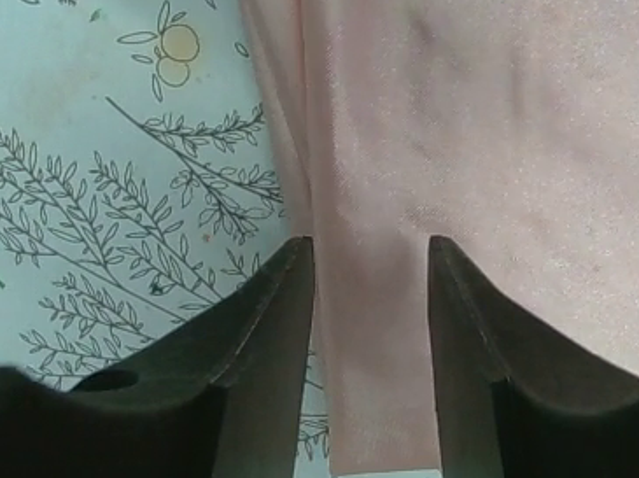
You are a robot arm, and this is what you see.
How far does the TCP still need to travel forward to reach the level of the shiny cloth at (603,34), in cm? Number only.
5.6
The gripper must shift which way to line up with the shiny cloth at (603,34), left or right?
right
